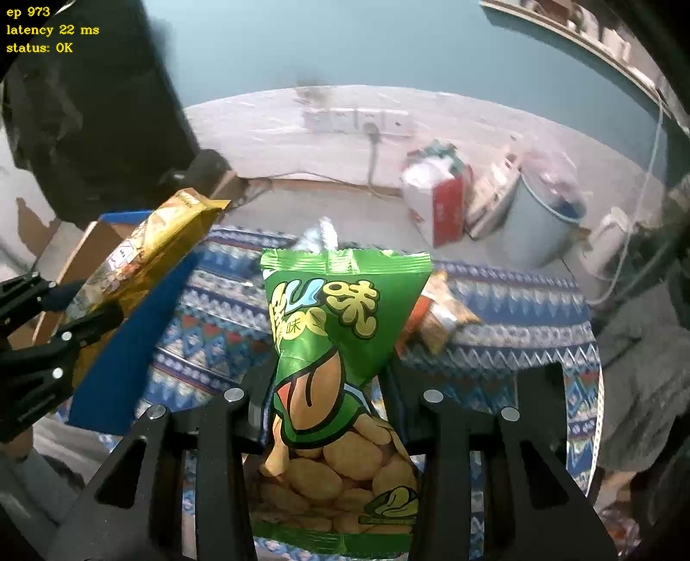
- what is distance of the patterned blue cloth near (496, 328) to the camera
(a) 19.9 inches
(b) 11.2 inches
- (b) 11.2 inches
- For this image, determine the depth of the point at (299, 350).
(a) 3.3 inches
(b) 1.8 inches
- (a) 3.3 inches
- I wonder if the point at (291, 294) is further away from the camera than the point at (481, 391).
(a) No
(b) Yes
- (a) No
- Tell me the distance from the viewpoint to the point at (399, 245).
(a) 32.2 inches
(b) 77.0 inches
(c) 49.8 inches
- (a) 32.2 inches
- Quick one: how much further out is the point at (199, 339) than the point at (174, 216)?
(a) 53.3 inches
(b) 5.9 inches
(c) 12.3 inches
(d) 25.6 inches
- (b) 5.9 inches
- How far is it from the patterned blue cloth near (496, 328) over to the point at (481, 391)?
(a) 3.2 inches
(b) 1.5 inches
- (a) 3.2 inches
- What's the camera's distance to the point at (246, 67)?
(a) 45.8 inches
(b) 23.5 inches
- (b) 23.5 inches
